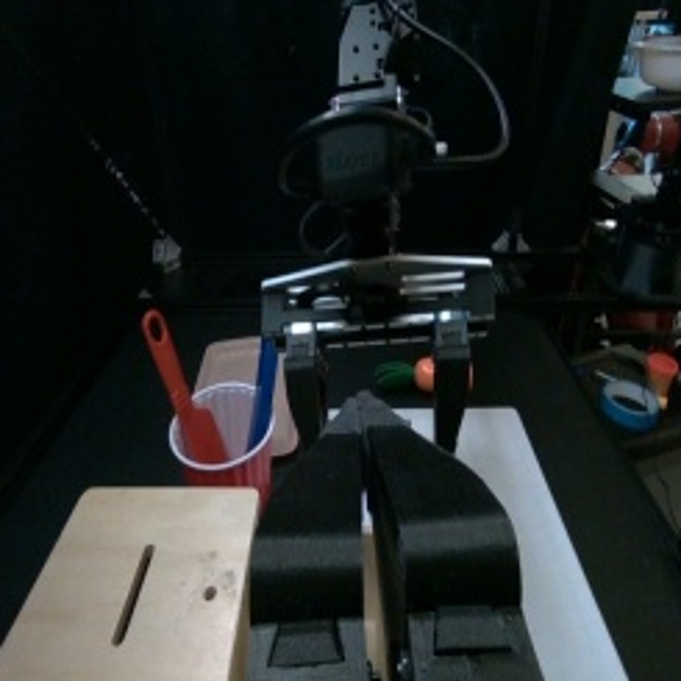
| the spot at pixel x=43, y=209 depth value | 593 millimeters. |
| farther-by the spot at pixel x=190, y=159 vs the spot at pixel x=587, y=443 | 381 millimeters. |
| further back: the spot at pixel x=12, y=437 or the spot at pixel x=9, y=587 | The spot at pixel x=12, y=437. |
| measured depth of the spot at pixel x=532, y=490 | 454 millimeters. |
